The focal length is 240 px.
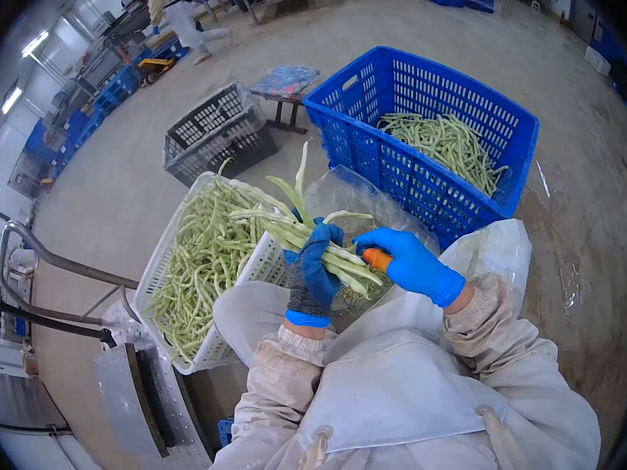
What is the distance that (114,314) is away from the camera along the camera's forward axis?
963 millimetres

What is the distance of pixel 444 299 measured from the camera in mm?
267

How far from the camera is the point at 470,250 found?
41.3 centimetres

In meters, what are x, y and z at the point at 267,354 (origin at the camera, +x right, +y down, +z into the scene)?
(-0.066, 0.168, 0.307)

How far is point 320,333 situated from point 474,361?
0.813 ft

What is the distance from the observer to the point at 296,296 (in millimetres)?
323

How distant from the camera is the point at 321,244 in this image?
0.33 metres

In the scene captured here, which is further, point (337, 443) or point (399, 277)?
point (399, 277)

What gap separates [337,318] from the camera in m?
0.88

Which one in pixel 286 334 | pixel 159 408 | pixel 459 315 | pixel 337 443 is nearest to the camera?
pixel 337 443

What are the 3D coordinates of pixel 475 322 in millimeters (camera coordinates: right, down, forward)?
(202, 105, 236)

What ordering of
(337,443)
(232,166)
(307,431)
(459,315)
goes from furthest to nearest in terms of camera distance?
(232,166) → (459,315) → (307,431) → (337,443)

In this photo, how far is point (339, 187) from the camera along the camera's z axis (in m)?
0.81

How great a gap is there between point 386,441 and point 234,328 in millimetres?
371

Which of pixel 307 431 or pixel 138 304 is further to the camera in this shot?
pixel 138 304

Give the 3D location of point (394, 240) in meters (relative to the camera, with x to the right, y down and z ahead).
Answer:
(0.106, 0.007, 0.304)

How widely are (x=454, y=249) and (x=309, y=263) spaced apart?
354 millimetres

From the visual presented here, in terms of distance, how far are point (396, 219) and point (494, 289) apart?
21.26 inches

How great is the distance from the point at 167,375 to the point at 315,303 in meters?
0.90

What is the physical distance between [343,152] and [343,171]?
0.244 feet

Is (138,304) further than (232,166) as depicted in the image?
No

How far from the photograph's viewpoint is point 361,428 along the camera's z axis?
0.17 meters

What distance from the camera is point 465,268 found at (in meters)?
0.40
